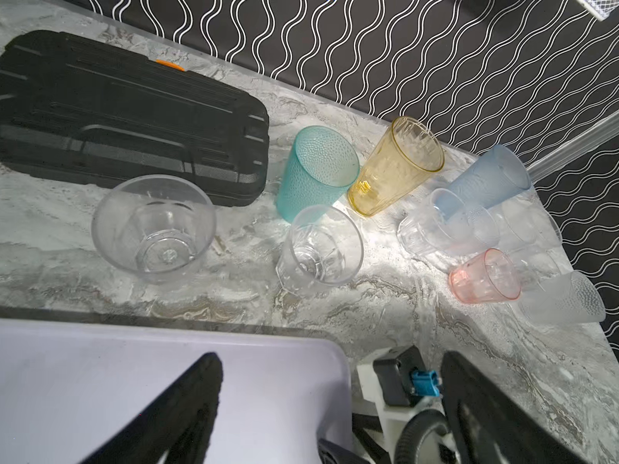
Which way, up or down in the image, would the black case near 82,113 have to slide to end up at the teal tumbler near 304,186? Down
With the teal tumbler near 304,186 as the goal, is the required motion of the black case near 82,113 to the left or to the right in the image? Right
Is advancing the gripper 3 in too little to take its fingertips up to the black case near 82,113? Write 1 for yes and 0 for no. 1
